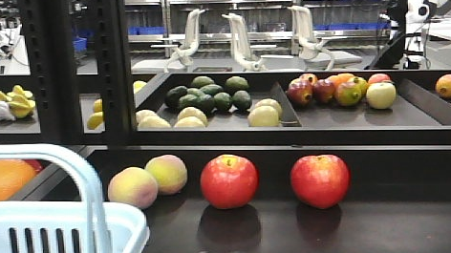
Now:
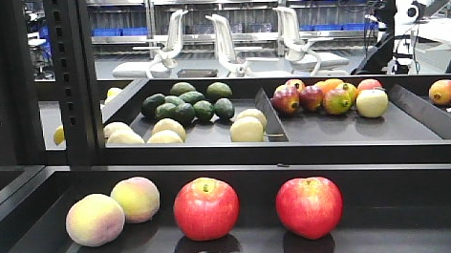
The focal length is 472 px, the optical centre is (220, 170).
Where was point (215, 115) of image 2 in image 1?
[233, 106]
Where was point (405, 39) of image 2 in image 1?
[416, 37]
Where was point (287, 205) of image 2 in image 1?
[300, 178]
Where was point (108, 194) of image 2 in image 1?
[143, 167]
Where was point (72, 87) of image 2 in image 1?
[111, 75]
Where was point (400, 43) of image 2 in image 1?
[411, 41]
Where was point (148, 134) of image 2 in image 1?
[172, 121]
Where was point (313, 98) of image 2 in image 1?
[326, 91]
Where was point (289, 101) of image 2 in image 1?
[302, 93]
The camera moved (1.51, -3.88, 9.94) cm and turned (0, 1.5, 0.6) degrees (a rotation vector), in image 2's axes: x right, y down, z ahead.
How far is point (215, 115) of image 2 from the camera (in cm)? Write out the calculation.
Same point in image 1: (233, 106)
Lens distortion: small
Without the rotation = (233, 106) rotated by (0, -1.5, -0.6) degrees = (220, 106)
Disparity in y = 106 − 115 = -9 px, too small to triangulate
Depth ≈ 136.9 cm
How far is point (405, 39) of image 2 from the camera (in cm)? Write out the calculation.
Same point in image 1: (416, 37)
Lens distortion: small
Without the rotation = (416, 37) rotated by (0, -1.5, -0.6) degrees = (400, 36)
Disparity in x = 400 − 405 = -5 px, too small to triangulate
Depth ≈ 213.1 cm
